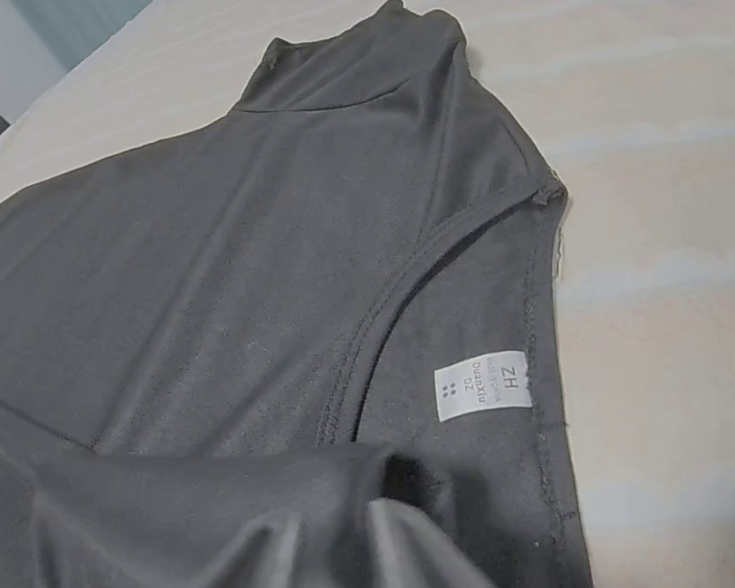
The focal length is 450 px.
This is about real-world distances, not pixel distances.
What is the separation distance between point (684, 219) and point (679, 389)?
0.231 ft

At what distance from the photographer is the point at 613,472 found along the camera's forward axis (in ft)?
0.394

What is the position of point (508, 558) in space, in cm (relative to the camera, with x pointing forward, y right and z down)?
(11.2, 3.9, 7.1)

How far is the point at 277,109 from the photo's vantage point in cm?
29.7

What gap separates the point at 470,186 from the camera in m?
0.191

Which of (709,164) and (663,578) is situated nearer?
(663,578)

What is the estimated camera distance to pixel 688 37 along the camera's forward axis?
0.706 feet

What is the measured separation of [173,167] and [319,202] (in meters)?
0.155

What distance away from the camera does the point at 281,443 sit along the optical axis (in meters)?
0.154

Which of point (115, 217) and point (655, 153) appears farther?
point (115, 217)

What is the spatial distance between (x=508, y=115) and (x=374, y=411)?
15.1cm

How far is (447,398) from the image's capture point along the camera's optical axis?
14.4 cm

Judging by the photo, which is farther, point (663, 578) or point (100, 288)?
point (100, 288)

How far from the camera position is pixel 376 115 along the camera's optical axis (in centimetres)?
24.7

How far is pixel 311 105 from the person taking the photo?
283 mm

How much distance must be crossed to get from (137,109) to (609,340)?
0.519 meters

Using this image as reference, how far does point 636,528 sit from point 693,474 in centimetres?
2.2

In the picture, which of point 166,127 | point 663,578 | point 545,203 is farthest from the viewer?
point 166,127

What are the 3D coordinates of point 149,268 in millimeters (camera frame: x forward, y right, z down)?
(247, -127, -14)

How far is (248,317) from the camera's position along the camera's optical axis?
0.196m

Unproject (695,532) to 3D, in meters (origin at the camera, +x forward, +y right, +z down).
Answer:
(0.102, 0.090, 0.064)

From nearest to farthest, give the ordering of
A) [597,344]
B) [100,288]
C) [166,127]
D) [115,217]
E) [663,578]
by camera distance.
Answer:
[663,578], [597,344], [100,288], [115,217], [166,127]

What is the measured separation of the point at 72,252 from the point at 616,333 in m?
0.343
